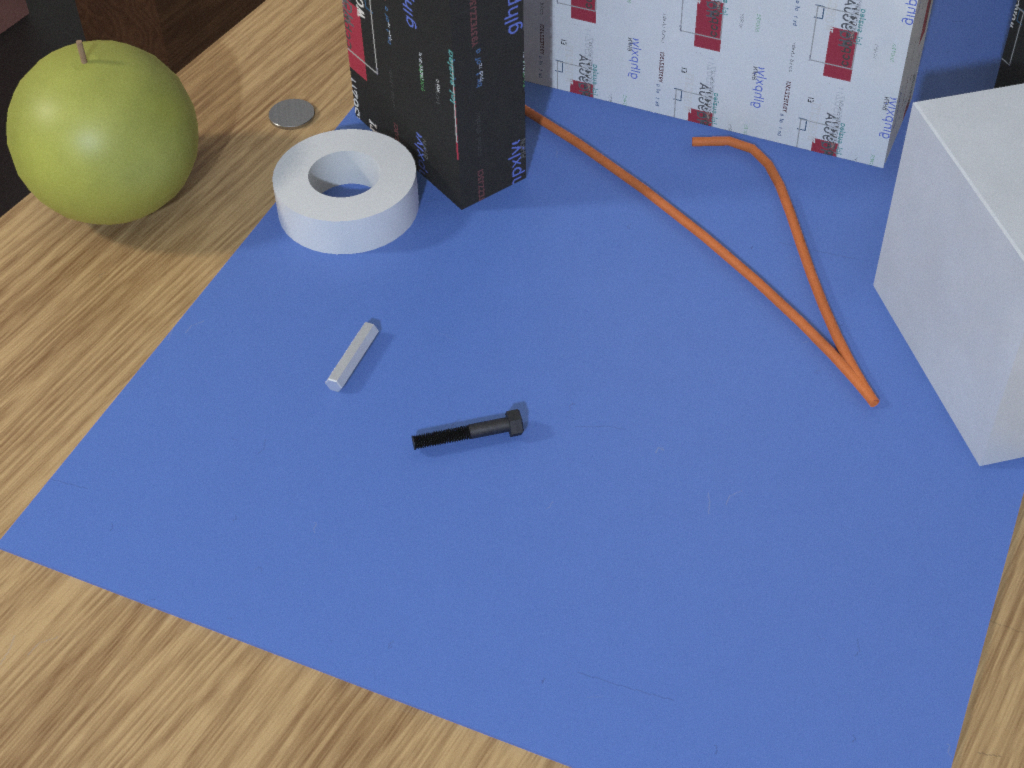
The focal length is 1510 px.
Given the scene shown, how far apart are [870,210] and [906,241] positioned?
3.04 inches

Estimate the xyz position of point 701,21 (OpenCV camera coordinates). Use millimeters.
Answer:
(84, -162, 672)

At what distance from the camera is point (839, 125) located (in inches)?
26.79

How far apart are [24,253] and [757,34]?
33.7 cm

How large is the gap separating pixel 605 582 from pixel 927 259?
17.8 centimetres

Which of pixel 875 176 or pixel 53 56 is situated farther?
pixel 875 176

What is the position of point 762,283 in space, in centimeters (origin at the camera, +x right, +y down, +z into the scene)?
(10.5, -4.2, 63.3)

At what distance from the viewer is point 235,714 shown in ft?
1.659

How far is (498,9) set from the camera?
0.613m

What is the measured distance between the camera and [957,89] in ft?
2.385

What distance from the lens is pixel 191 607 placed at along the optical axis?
21.00 inches

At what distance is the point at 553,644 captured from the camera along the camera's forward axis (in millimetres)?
520

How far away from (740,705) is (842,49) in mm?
301

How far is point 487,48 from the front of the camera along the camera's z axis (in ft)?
2.041

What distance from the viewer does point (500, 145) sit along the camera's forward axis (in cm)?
66.3

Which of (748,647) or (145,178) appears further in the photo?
(145,178)

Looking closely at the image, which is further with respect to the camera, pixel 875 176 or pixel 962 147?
pixel 875 176
